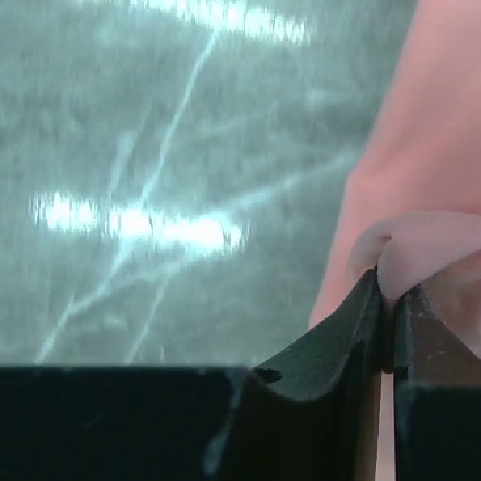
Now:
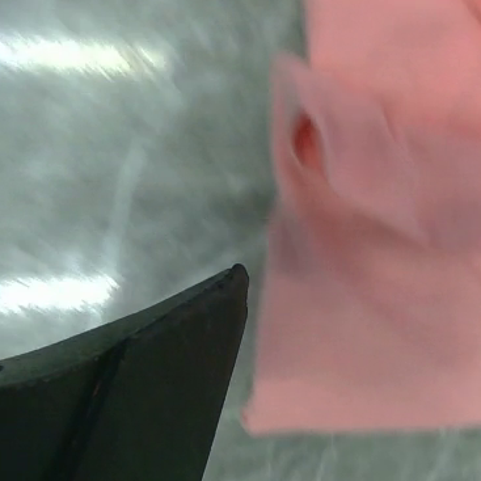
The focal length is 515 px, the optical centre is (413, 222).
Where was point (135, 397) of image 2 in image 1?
on the gripper
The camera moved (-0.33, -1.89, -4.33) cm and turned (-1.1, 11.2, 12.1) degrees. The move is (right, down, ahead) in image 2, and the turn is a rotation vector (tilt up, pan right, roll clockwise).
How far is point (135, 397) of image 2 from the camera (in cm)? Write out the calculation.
Same point in image 1: it moves with the camera, so can't triangulate
Depth ≈ 9.1 cm
